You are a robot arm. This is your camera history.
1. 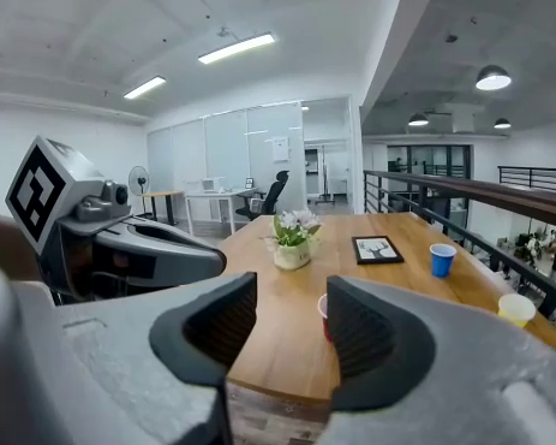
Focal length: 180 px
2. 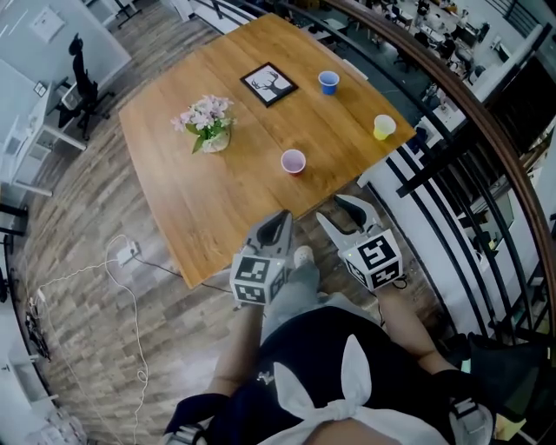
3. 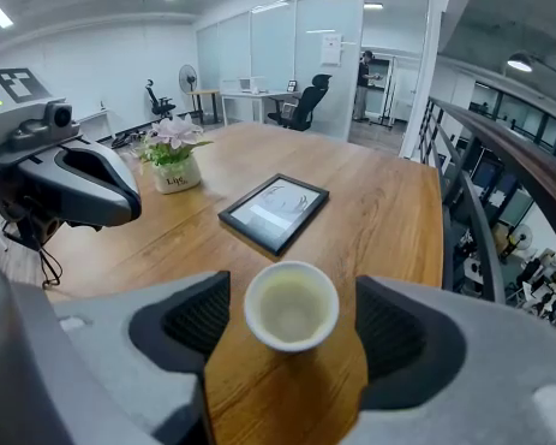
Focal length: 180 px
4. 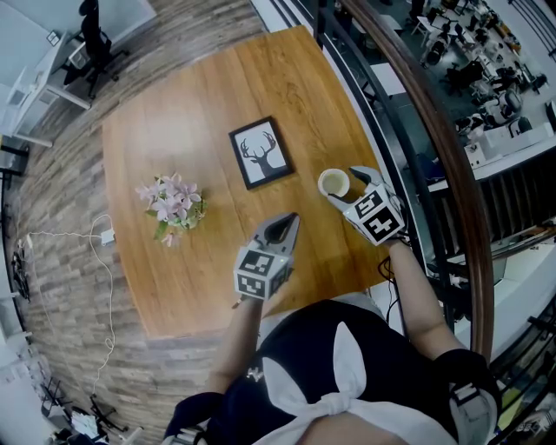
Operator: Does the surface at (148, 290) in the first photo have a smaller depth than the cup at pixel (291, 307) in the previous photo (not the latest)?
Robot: Yes.
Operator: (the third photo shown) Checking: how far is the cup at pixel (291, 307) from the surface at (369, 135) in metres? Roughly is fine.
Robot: 4.1 metres.
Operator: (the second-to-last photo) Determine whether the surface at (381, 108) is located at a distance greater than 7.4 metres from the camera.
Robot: No.
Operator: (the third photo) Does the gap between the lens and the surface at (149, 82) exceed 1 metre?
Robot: Yes.
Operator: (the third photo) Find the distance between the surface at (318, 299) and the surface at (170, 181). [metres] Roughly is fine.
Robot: 0.4 metres.
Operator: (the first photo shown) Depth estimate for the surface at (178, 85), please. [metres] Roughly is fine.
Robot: 3.4 metres.
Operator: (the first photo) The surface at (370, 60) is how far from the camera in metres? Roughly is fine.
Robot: 1.6 metres.
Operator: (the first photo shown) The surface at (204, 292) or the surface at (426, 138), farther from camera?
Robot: The surface at (426, 138).
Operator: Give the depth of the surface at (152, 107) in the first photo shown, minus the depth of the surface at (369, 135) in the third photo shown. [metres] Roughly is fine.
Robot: 0.8 metres.
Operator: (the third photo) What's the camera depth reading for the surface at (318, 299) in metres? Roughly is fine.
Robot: 0.2 metres.
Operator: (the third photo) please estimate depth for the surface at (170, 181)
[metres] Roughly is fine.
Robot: 0.4 metres.
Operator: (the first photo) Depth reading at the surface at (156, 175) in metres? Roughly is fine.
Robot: 4.6 metres.
